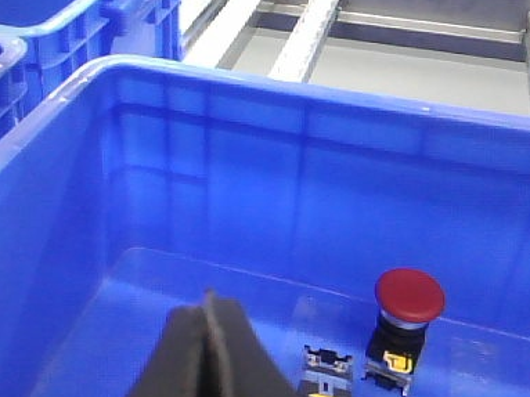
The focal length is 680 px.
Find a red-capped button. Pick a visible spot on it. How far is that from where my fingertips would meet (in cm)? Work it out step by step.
Where the fingertips would meet: pixel (205, 353), depth ≈ 11.7 cm
Red-capped button: pixel (410, 293), depth ≈ 37.6 cm
Forward = object depth − fingertip depth = 37.6 − 11.7 = 25.9 cm
Right of the fingertips ≈ 11.4 cm
Down from the fingertips ≈ 3.7 cm
Distance = √(forward² + right² + down²) = √(25.9² + 11.4² + 3.7²) = 28.5 cm
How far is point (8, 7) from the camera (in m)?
0.777
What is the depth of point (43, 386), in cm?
40.8
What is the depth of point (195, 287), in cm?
47.5
